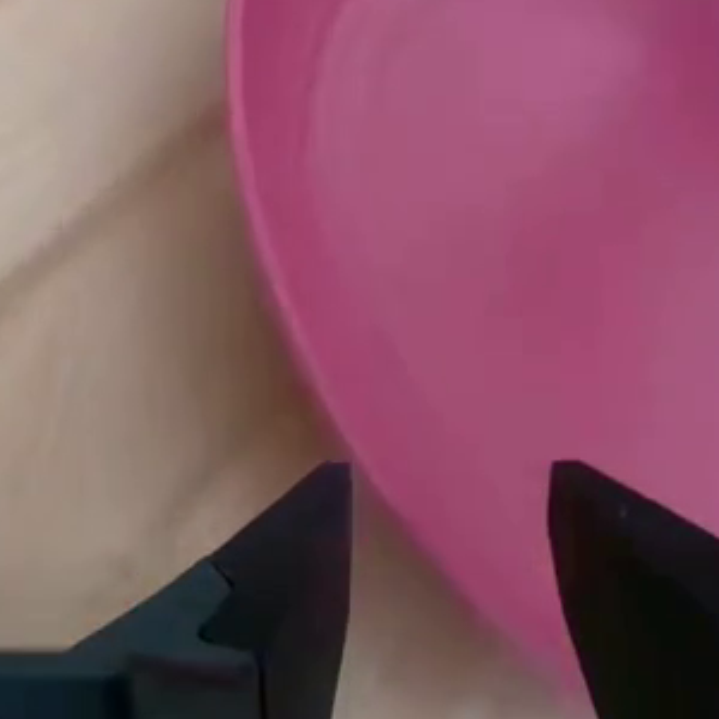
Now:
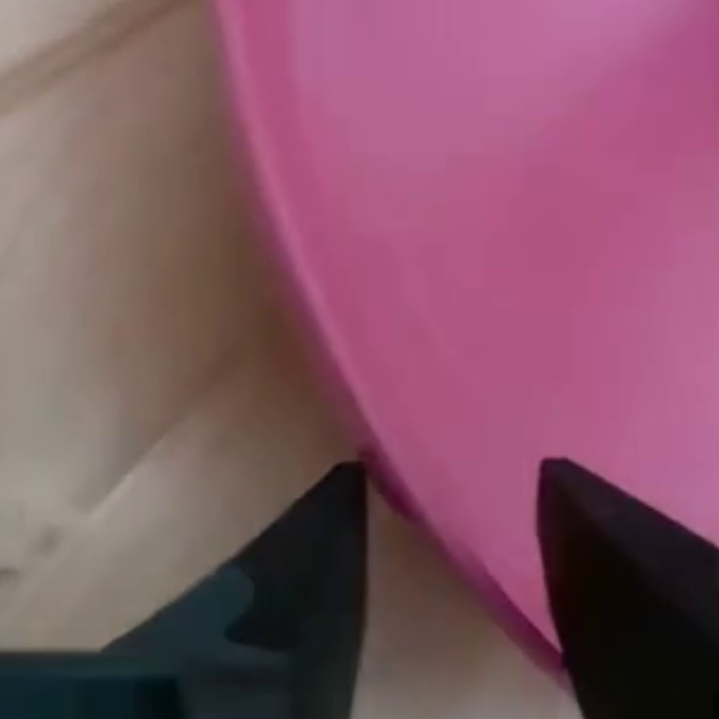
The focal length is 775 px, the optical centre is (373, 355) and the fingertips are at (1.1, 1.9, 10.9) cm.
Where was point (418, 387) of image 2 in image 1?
[407, 433]
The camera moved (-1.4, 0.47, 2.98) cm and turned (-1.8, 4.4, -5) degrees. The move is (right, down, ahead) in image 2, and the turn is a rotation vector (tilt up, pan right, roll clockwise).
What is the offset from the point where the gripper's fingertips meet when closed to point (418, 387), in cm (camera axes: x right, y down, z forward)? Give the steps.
Same point in image 1: (407, 433)
Lens distortion: small
Corrected for the turn = (407, 433) rotated by (1.8, -4.4, 5) degrees = (342, 409)
Parallax in x = 342 - 418 = -76 px
Pixels from centre = 342 - 373 = -31 px
Depth = (focal length * move right - pixels from centre * move ahead) / parallax = (775 * (-1.4) - (-31) * 2.98) / (-76) = (-1085 - (-92.38)) / (-76) = -992.62 / (-76) = 13.1 cm
Right of the camera = (x - centre x) * depth / focal length = (418 - 373) * 13.1 / 775 = 0.8 cm
Down from the camera = (y - centre y) * depth / focal length = (387 - 355) * 13.1 / 775 = 0.5 cm
Offset = (right, down, depth) - fingertips = (0.8, 0.5, 13.1) - (1.1, 1.9, 10.9) = (-0.3, -1.4, 2.2) cm
Between the fingers? no
